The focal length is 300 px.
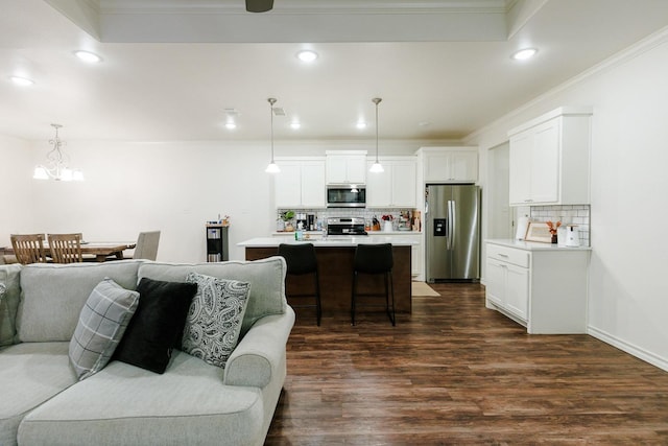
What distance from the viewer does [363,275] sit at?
369cm

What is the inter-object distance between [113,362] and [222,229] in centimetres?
419

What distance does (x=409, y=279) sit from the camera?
3.70 m

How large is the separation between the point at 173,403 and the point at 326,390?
113 cm

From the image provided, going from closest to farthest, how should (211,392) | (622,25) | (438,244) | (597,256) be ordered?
(211,392), (622,25), (597,256), (438,244)

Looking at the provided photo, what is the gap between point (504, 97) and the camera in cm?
371

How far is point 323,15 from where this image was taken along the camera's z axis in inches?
94.2

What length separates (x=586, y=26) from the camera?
7.40 ft

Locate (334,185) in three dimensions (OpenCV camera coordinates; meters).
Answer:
(0.01, -0.69, 5.54)

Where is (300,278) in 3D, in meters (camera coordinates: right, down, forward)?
(-0.42, 0.68, 3.70)

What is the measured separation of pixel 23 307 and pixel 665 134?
15.4 feet

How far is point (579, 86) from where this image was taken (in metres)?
3.14

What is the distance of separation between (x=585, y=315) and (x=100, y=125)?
22.8 feet

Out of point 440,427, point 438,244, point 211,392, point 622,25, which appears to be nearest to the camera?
point 211,392

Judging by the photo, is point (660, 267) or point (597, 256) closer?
point (660, 267)

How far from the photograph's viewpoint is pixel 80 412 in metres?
1.20

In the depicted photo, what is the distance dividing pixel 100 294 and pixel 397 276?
2907mm

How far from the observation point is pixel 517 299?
3.24 metres

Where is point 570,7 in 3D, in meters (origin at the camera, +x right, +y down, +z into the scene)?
(1.60, -1.46, 2.04)

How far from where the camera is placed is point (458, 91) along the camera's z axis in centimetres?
350

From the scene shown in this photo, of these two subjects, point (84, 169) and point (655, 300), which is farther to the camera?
point (84, 169)

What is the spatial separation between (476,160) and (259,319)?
485 cm

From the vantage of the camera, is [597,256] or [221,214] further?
[221,214]
